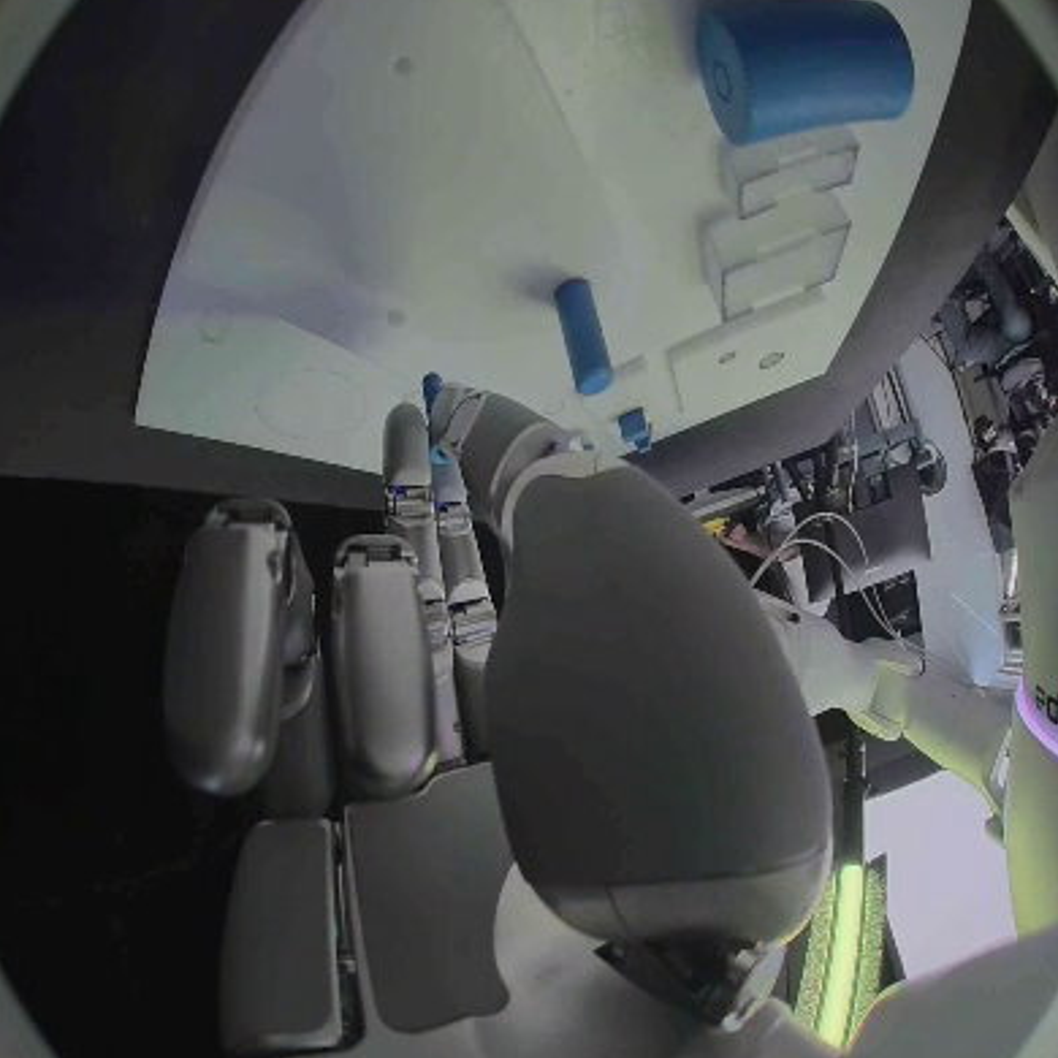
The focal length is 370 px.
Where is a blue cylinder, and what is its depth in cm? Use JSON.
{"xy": [579, 313], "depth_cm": 13.8}
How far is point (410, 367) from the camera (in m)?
0.178
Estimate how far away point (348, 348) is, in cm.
14.8
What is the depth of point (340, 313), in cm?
12.9
